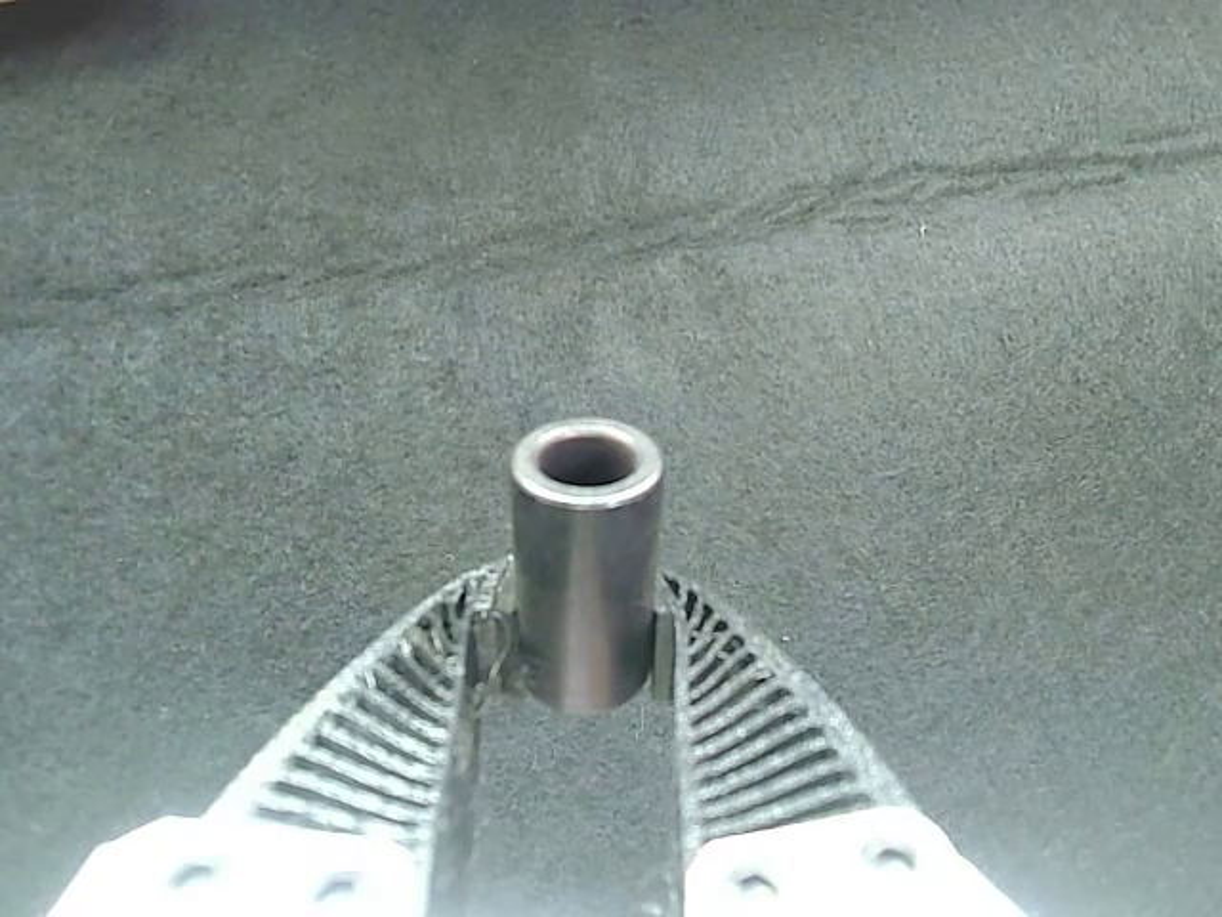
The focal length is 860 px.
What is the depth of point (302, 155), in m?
0.237
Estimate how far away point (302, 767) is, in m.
0.088
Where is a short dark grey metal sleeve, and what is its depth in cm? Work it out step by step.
Pixel: (587, 476)
Opposite edges: (587, 419), (587, 711)
Span in the image = 711 - 419 = 292 px
Physical span ~ 4.0 cm
Depth = focal length * physical span / span in the image = 860 * 4.0 / 292 = 11.8 cm
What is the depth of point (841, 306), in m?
0.239
